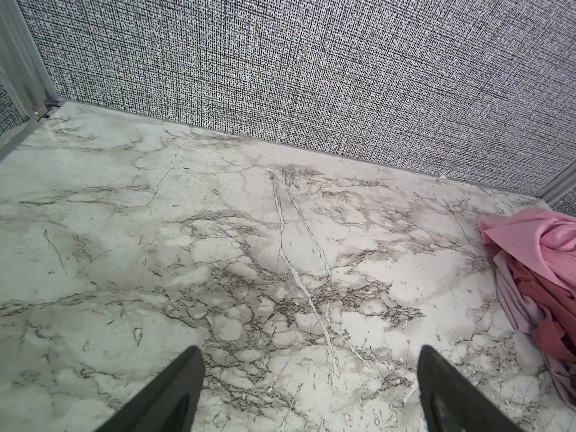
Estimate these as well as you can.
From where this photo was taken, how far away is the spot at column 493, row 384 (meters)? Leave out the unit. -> 0.274
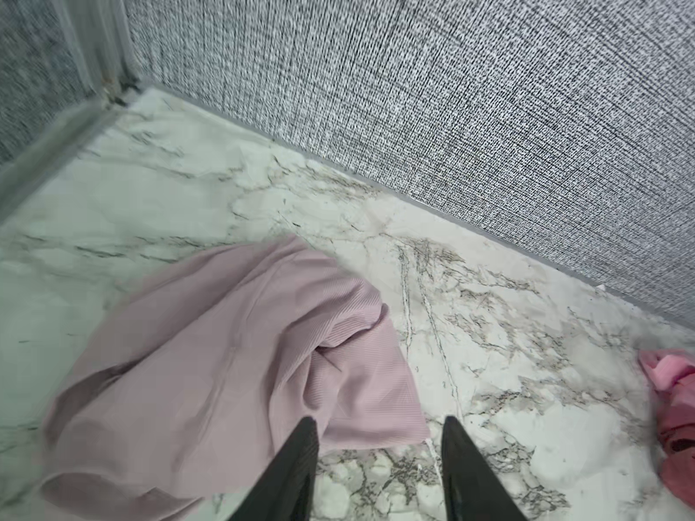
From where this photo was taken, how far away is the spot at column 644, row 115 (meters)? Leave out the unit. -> 0.322
